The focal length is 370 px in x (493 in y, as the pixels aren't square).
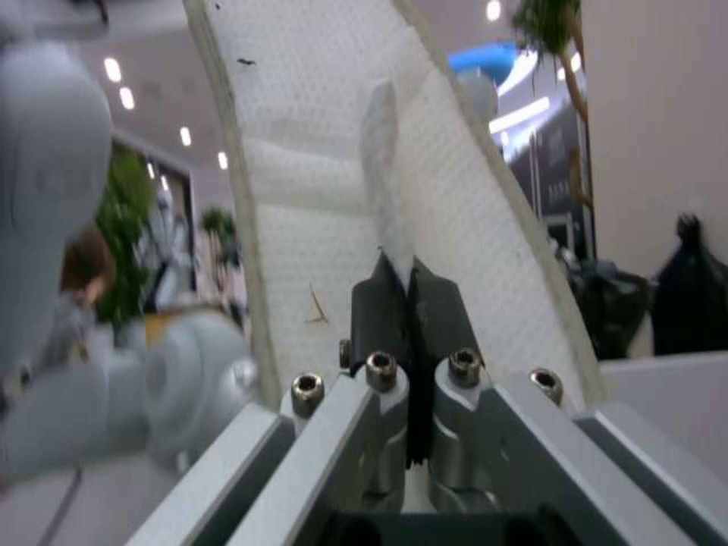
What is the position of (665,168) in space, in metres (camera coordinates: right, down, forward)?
(1.021, -0.265, 1.243)

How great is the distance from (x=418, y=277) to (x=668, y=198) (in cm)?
151.9

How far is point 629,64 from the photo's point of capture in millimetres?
1348

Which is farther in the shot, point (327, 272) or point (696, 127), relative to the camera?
point (696, 127)

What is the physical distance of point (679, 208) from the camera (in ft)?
3.95

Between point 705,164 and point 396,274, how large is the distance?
55.67 inches

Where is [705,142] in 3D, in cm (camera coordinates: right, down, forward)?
(100.8, -29.0, 108.7)

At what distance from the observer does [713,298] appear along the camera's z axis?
1.07 metres

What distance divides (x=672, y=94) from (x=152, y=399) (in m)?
1.55

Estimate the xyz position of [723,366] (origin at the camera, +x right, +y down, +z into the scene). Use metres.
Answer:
(0.565, 0.111, 0.579)

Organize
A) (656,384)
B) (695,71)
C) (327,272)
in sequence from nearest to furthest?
(327,272)
(656,384)
(695,71)

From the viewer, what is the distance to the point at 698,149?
1.11m

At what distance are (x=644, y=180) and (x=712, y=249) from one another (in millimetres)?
304

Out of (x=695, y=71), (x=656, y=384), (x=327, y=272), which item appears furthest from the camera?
(x=695, y=71)

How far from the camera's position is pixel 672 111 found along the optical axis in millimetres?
1193

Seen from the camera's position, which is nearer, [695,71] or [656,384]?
[656,384]

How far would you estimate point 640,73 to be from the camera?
130.6 cm

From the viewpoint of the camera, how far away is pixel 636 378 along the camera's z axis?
590 mm

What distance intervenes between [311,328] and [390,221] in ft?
0.16

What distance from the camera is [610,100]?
56.85 inches

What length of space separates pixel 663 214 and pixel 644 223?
0.09 metres

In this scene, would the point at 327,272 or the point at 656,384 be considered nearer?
the point at 327,272

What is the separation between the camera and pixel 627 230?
1450 mm
